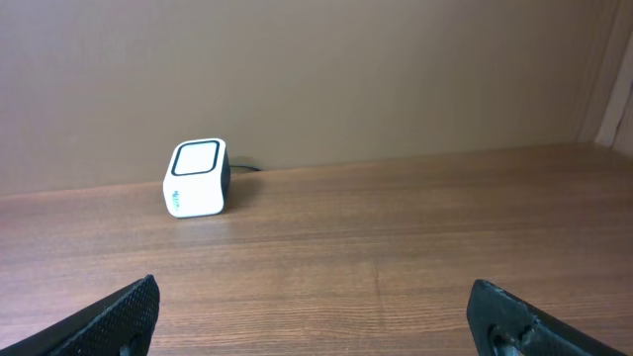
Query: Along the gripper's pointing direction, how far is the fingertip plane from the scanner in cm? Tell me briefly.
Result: 36.8 cm in the pointing direction.
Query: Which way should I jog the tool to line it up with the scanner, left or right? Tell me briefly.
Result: Left!
